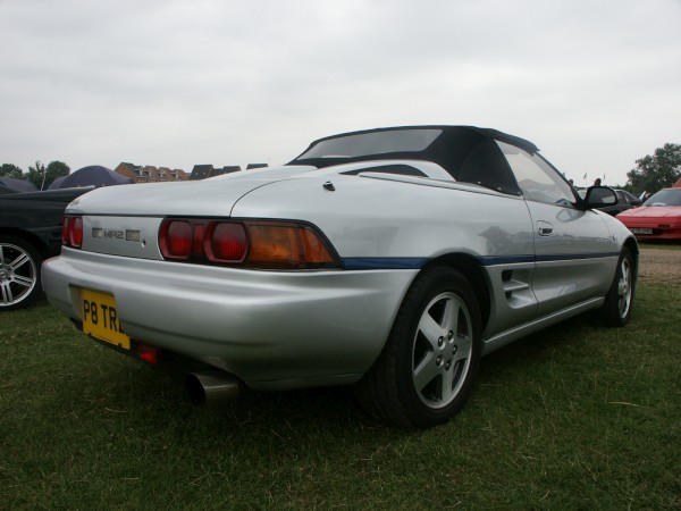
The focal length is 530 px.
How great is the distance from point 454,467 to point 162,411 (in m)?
1.19

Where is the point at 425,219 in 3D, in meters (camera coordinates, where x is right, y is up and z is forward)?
(0.31, 0.13, 1.91)

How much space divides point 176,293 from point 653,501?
60.3 inches

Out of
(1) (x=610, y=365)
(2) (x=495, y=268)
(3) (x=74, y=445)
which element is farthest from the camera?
(1) (x=610, y=365)

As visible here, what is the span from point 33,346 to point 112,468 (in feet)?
5.73

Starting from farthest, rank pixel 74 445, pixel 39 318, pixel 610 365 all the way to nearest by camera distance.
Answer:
pixel 39 318 → pixel 610 365 → pixel 74 445

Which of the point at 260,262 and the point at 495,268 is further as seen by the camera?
the point at 495,268

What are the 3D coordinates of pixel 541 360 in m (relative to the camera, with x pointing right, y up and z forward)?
(1.10, -0.57, 2.86)

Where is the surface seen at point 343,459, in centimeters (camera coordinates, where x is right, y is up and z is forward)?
(1, -69, 179)

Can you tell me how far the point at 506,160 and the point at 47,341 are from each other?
290 cm

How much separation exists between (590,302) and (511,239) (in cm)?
123

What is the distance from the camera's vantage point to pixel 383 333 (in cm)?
171

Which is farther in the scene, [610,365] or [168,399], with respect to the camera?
[610,365]

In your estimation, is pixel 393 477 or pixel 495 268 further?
pixel 495 268

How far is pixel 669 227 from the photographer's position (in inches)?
395

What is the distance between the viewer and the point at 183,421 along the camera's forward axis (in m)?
2.05

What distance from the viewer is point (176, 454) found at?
5.94ft

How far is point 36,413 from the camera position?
2.15 m

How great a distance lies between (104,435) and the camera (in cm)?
195

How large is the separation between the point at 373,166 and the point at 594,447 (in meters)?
1.35

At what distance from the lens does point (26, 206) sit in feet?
14.2

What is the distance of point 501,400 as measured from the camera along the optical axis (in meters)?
2.28

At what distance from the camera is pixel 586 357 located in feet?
9.50
